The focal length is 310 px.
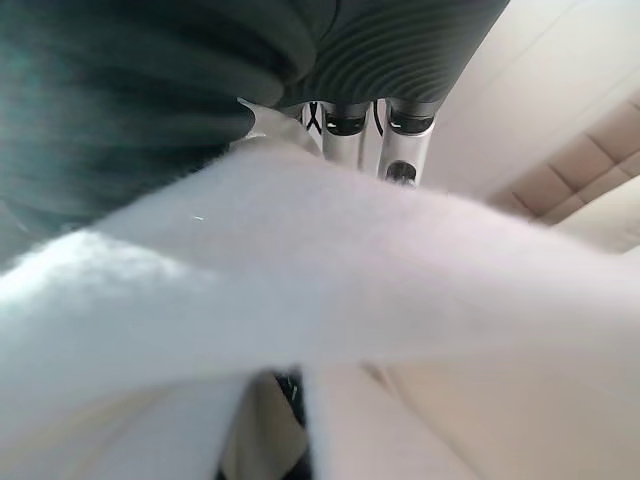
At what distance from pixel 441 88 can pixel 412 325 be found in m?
0.072

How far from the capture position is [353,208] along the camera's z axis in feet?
0.201

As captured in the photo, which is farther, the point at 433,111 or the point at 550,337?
the point at 433,111

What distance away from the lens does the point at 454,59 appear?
79 mm

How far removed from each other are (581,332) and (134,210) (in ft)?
0.413

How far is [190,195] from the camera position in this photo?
0.219 ft

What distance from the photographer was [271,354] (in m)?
0.055

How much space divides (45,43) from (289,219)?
0.041 m

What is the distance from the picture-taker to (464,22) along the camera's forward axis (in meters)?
0.070

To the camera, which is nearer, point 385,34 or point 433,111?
point 385,34

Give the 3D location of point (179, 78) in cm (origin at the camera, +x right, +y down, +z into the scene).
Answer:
(-2.0, -2.8, 5.0)

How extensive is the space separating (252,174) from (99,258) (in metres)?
0.032

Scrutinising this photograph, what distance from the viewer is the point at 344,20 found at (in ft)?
0.210

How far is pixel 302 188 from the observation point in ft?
0.208

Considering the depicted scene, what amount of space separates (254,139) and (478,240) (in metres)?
0.056

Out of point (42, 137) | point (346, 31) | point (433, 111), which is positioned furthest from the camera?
point (433, 111)

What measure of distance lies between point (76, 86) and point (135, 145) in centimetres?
1.4

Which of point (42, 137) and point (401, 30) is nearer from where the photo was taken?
point (42, 137)

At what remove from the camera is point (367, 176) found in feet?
0.213

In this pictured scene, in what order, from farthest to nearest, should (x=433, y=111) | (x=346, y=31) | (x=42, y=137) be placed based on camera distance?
(x=433, y=111), (x=346, y=31), (x=42, y=137)

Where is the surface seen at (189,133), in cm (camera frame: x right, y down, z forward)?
(-2.1, -2.2, 5.7)

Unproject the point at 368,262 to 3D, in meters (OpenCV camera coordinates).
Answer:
(0.012, 0.001, 0.057)

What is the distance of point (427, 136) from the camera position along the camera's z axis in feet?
0.388
